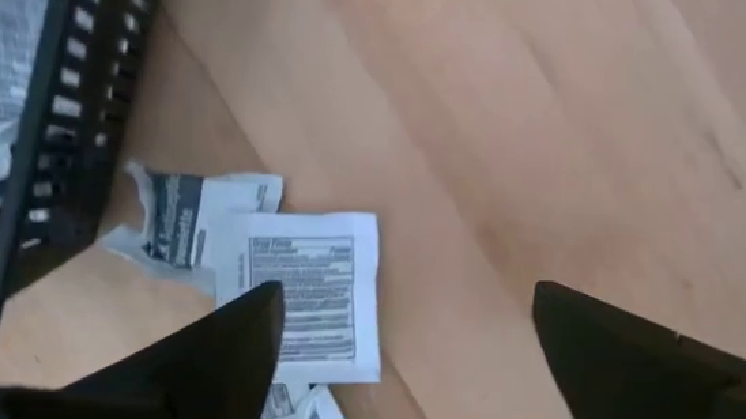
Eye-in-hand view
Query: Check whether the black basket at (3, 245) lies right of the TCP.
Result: no
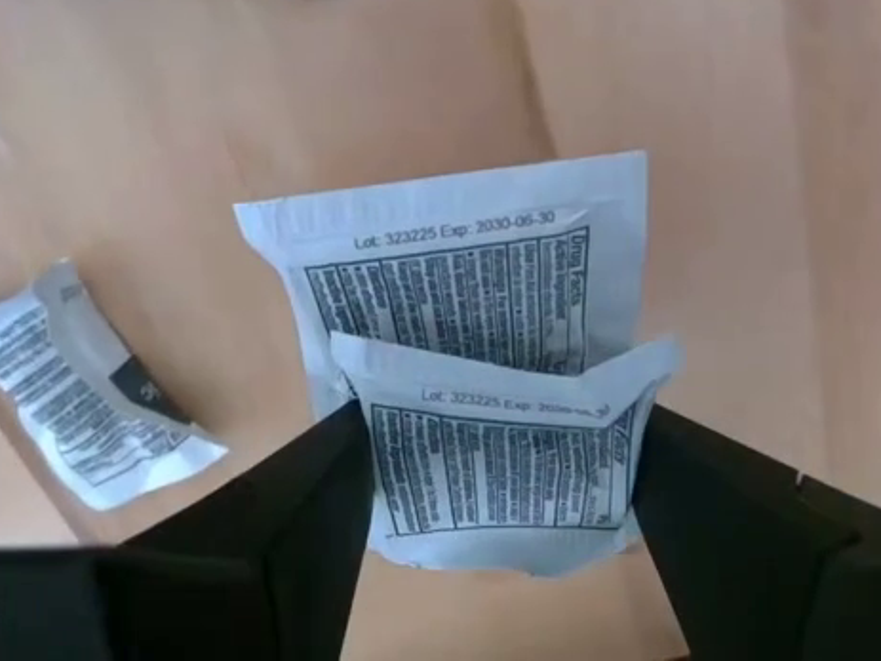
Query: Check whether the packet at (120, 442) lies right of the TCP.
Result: no
